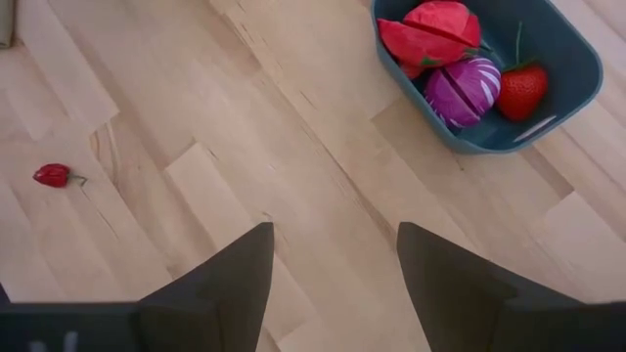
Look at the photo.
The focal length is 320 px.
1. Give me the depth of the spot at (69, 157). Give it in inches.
~12.4 inches
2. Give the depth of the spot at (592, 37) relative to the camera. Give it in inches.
~10.6 inches
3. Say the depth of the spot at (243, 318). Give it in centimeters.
~7.1 centimeters
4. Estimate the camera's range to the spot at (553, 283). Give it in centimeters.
~24.9 centimeters
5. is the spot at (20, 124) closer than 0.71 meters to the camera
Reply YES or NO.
YES
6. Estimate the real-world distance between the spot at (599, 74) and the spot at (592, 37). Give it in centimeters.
~9.8 centimeters
